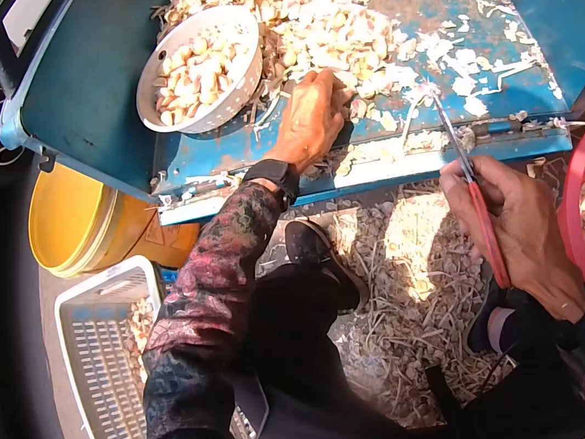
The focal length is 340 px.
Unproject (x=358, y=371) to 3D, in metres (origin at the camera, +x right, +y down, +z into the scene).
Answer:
(0.131, 0.328, 0.666)

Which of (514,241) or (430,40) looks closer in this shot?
(514,241)

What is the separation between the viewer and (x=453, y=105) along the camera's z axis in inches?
14.10

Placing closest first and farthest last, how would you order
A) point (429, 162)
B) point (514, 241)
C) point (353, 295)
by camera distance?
point (514, 241)
point (429, 162)
point (353, 295)

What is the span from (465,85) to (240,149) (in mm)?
303

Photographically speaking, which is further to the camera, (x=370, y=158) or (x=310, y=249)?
(x=310, y=249)

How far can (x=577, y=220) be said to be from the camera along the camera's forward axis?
325mm

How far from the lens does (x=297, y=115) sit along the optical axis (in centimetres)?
34.4

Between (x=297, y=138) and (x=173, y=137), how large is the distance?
253 mm

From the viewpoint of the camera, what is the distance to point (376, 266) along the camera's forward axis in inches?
27.31

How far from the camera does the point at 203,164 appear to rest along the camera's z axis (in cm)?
46.1

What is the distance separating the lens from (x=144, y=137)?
1.564ft

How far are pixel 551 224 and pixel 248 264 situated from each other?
0.255 meters

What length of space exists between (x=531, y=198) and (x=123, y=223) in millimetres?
641

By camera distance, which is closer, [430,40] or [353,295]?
[430,40]

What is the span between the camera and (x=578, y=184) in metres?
0.330

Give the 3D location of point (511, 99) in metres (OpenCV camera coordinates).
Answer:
(0.264, -0.153, 0.333)

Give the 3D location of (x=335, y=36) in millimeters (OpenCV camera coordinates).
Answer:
(50, -256, 421)

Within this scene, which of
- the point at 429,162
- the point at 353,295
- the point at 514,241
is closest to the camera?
the point at 514,241

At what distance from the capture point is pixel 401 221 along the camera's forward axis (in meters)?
0.701

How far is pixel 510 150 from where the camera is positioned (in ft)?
1.111

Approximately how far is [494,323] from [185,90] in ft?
2.108

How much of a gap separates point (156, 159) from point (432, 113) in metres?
0.405
